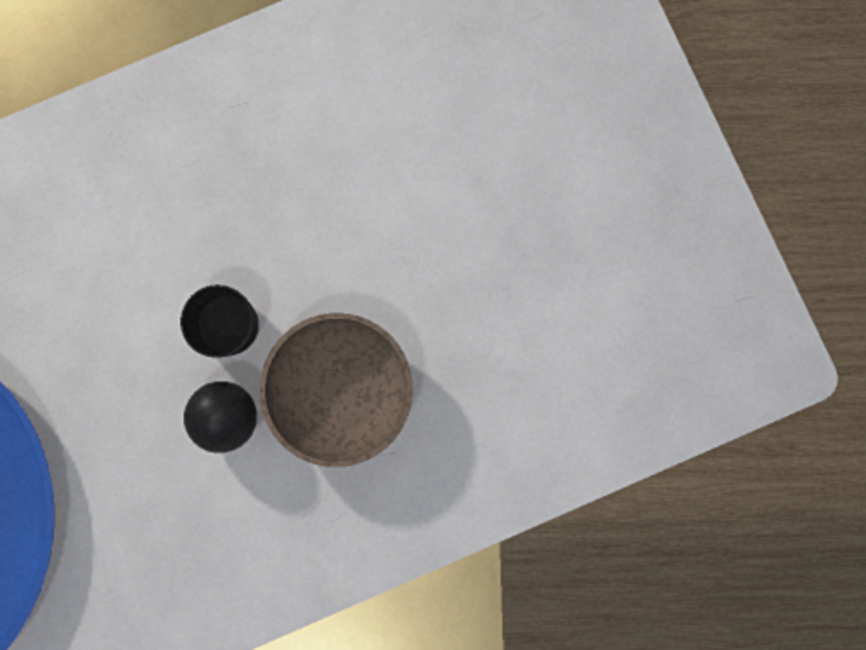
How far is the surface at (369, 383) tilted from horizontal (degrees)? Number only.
0
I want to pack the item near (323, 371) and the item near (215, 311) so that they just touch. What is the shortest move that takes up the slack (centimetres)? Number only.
1.5
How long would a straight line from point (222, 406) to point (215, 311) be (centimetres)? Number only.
7.0
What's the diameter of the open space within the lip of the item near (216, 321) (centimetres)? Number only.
4.0
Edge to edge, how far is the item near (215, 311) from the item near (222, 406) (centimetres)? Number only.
1.4
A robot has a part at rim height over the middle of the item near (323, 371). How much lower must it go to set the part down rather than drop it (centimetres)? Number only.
2.7
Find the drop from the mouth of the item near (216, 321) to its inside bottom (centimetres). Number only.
2.5
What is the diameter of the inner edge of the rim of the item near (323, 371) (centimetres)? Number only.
8.3
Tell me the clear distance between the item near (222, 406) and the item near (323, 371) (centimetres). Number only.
0.6
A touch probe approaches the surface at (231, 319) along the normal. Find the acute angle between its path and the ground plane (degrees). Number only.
90
